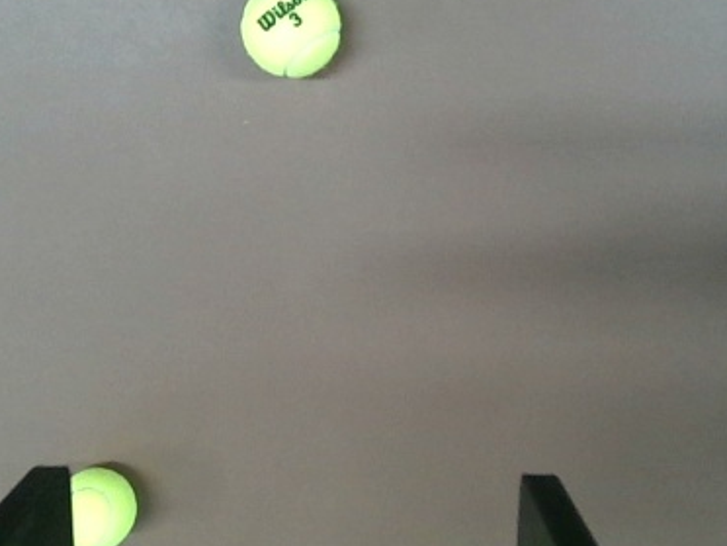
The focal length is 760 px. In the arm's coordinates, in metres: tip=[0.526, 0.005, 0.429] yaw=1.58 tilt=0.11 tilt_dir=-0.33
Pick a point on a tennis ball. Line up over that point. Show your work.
Tennis ball: pixel (292, 24)
Where the gripper would land: (350, 204)
Gap right in the picture ≈ -0.035 m
Gap up in the picture ≈ 0.131 m
Picture right, in the arm's axes = (cos(yaw), sin(yaw)) = (cos(1.58), sin(1.58)) = (-0.009, 1.000)
Picture up, in the arm's axes = (-sin(yaw), cos(yaw)) = (-1.000, -0.009)
Move = gap right × picture right + gap up × picture up = -0.035 × (-0.009, 1.000) + 0.131 × (-1.000, -0.009) = (-0.131, -0.036) m
New position = tip + move = (0.526, 0.005) + (-0.131, -0.036) = (0.395, -0.031) m
Length of the move = √((-0.131)² + (-0.036)²) = 0.136 m
Lined up already (within 0.02 m)? 0.136 ≥ 0.02, so no
